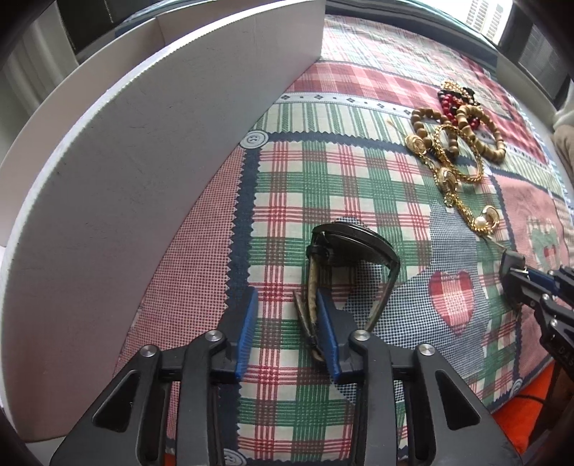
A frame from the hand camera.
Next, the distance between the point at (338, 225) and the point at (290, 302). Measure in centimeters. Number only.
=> 4.9
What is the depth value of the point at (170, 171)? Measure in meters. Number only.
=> 0.105
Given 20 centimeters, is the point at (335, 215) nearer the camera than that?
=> yes
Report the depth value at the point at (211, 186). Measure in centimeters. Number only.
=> 14.6
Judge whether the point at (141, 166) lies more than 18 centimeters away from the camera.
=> no
